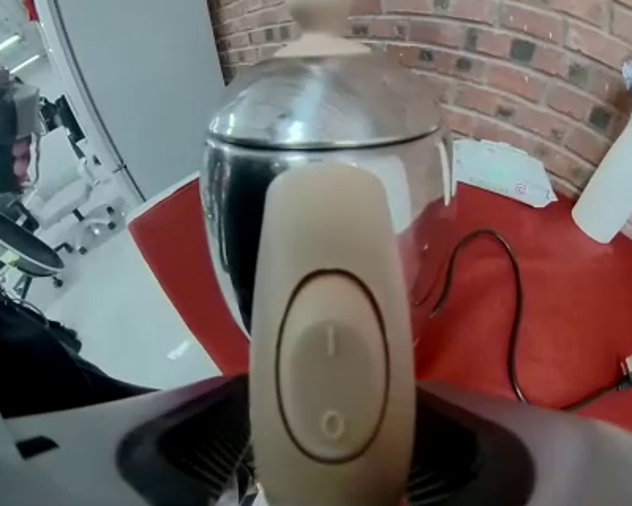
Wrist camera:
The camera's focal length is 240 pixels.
Tell me how far into the scene the spot at pixel (x=443, y=89) sits, measured from the camera. Use millimetres. -> 431 mm.
What distance is the spot at pixel (x=463, y=307) from the camera at, in millimetres? -> 227 mm.
What distance separates the spot at pixel (x=489, y=86) from the camera, in millimetres? -> 360 mm.
distance camera the spot at pixel (x=163, y=323)
Use millimetres. -> 1069 mm.
